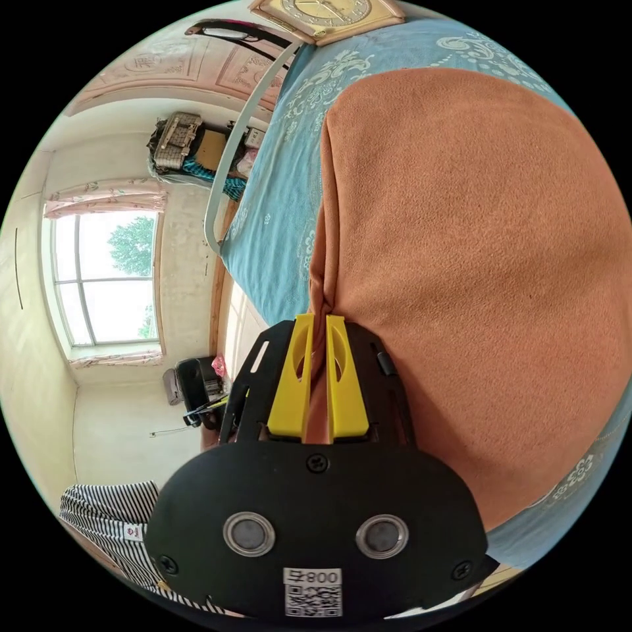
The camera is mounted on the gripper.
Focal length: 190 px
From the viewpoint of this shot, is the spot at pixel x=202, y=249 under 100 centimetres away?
No
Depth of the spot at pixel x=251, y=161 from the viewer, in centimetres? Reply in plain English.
From where the picture was taken, the spot at pixel x=251, y=161 is about 143.5 centimetres away.
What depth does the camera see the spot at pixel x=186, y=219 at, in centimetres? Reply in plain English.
In this image, the depth of the spot at pixel x=186, y=219 is roughly 211.6 centimetres.
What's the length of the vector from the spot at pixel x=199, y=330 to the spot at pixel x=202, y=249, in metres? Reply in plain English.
The Euclidean distance from the spot at pixel x=199, y=330 to the spot at pixel x=202, y=249 measures 1.555 metres.
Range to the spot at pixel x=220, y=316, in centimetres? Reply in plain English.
The spot at pixel x=220, y=316 is at a depth of 319.2 centimetres.
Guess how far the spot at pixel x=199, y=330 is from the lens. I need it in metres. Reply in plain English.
From where the picture was taken, the spot at pixel x=199, y=330 is about 3.170 metres away.
